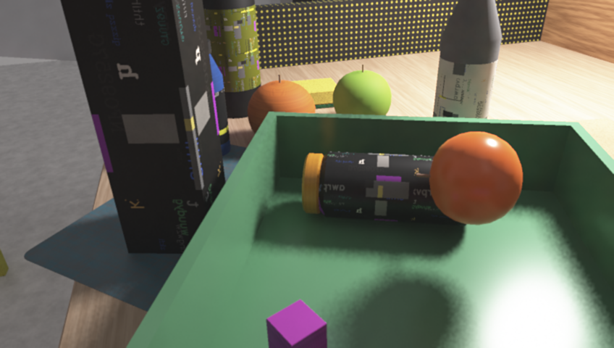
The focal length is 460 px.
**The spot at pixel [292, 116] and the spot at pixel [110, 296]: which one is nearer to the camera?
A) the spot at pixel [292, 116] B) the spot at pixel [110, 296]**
B) the spot at pixel [110, 296]

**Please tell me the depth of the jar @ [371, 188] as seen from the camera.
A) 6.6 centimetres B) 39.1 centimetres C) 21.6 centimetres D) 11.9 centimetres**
B) 39.1 centimetres

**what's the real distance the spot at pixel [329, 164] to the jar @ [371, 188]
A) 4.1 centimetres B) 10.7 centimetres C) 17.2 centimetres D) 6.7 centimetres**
A) 4.1 centimetres

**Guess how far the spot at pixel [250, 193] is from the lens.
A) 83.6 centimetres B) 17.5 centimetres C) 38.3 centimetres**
C) 38.3 centimetres

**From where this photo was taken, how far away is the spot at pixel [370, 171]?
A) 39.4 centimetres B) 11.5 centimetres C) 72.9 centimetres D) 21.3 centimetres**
A) 39.4 centimetres

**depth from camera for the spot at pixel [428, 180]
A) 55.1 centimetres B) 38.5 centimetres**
B) 38.5 centimetres

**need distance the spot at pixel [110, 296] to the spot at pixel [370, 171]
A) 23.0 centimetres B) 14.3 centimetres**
A) 23.0 centimetres

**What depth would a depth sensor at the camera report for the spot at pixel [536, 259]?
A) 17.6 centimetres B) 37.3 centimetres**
B) 37.3 centimetres

